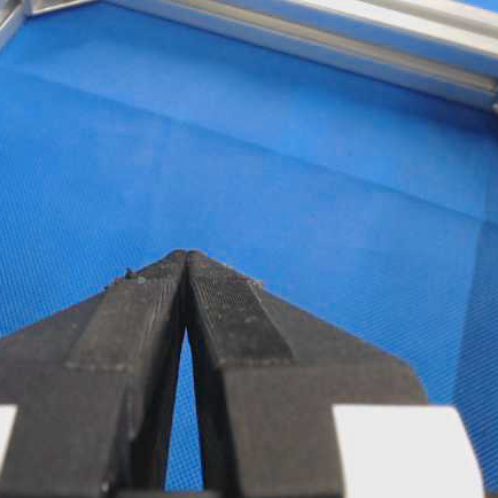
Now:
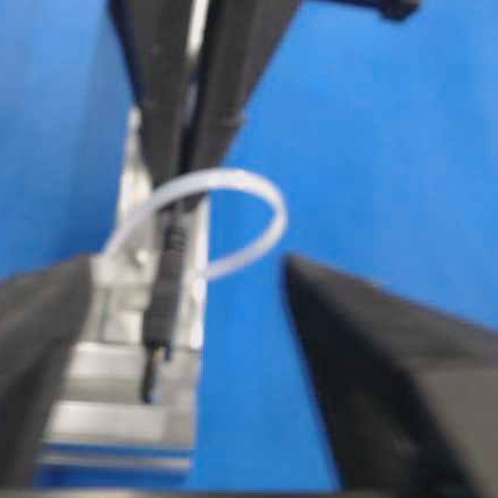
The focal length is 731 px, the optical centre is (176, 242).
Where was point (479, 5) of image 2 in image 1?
out of view
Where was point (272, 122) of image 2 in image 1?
out of view
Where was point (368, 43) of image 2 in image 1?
out of view
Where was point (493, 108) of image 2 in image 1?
out of view
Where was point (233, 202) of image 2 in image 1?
out of view
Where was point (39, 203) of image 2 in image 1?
out of view
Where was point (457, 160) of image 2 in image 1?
out of view
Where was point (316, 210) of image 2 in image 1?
out of view
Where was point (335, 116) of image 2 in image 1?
out of view
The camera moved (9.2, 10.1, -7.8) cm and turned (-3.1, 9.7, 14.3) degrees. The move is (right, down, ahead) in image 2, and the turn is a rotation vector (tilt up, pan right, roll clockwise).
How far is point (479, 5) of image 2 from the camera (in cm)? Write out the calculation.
In image 1: out of view, so can't triangulate
Estimated depth ≈ 35.0 cm
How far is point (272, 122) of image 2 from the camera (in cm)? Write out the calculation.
In image 1: out of view, so can't triangulate
Estimated depth ≈ 29.9 cm
